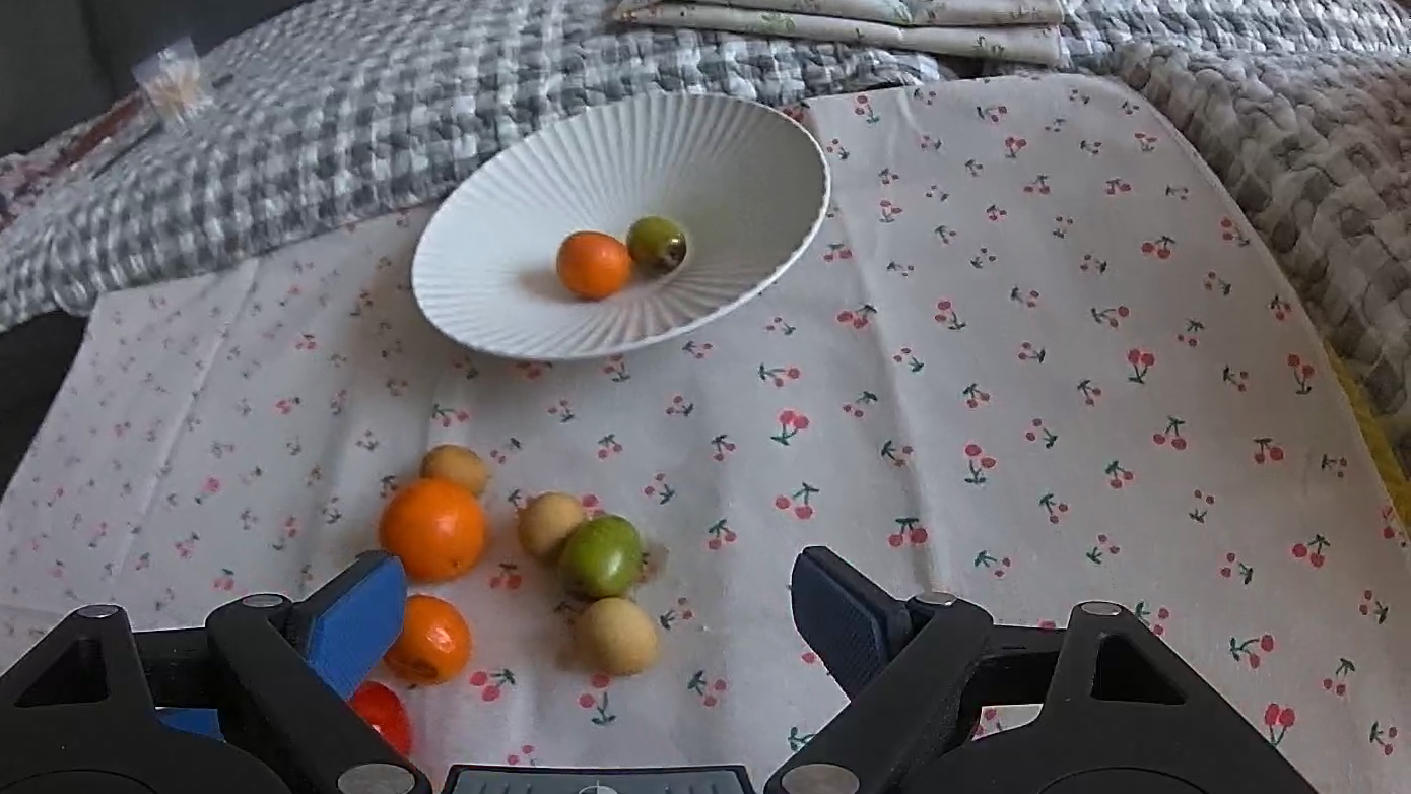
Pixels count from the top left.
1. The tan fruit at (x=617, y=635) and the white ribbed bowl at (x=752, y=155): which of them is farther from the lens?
The white ribbed bowl
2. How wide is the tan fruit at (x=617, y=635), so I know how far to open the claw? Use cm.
2.4 cm
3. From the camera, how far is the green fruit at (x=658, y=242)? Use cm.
36.7 cm
